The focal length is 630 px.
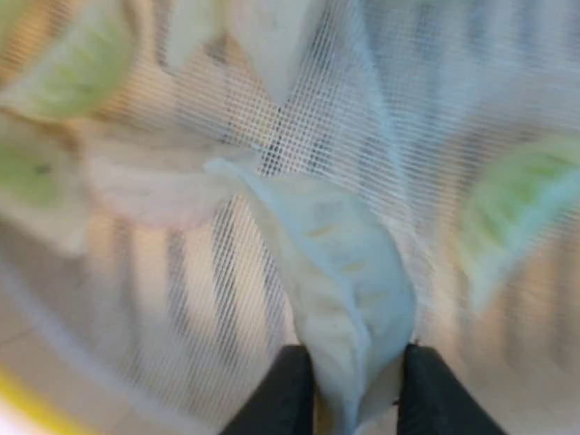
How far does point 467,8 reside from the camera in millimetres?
155

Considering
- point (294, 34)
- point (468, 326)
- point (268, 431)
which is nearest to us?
point (268, 431)

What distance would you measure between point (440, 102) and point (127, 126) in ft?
0.252

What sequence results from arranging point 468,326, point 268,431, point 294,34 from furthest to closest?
point 468,326 > point 294,34 > point 268,431

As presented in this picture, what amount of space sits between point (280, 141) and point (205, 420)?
0.077m

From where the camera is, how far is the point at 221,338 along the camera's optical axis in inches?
6.68

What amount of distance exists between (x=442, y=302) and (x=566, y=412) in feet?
0.144

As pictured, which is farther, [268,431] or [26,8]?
[26,8]

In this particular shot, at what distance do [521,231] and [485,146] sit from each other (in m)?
0.024

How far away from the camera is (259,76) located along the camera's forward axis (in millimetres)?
151

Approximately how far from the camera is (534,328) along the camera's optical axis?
0.536ft

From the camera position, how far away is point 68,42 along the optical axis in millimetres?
147

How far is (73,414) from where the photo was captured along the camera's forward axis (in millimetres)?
158

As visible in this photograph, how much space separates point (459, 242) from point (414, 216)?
1.3 centimetres

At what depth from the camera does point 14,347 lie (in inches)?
6.30

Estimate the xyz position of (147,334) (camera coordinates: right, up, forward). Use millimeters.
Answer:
(-38, -31, 171)

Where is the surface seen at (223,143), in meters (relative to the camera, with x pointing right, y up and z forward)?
(-0.016, 0.018, 0.160)

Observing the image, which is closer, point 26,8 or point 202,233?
point 26,8

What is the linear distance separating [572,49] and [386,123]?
0.050 meters

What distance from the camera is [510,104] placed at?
158 millimetres

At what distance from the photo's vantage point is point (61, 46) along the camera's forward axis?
0.147 m

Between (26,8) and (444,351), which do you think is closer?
(26,8)

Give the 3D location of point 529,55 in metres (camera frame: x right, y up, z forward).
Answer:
(0.060, 0.041, 0.157)
